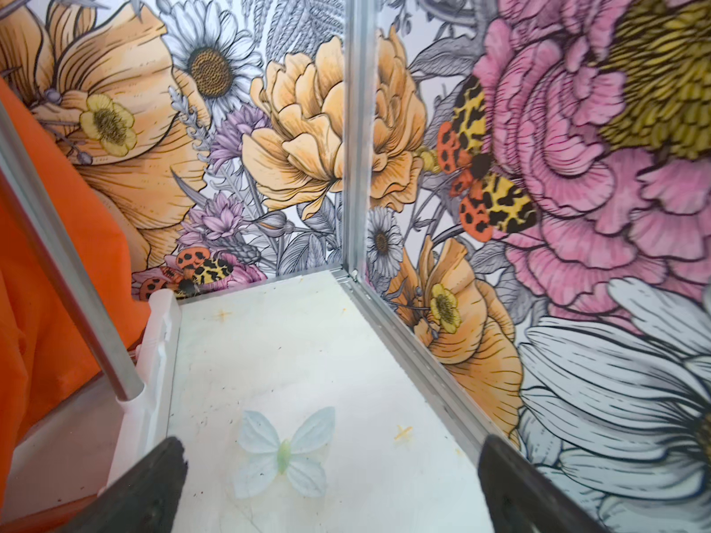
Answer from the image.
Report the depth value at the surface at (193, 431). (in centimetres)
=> 29.4cm
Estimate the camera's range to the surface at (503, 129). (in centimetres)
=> 30.1cm
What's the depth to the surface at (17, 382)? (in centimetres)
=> 22.1cm
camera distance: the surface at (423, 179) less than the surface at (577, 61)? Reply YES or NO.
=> NO
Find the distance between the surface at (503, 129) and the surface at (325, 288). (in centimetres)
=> 32.3cm
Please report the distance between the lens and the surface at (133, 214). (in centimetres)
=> 41.4cm
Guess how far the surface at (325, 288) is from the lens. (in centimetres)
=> 50.6cm
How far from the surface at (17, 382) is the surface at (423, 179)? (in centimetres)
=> 46.0cm
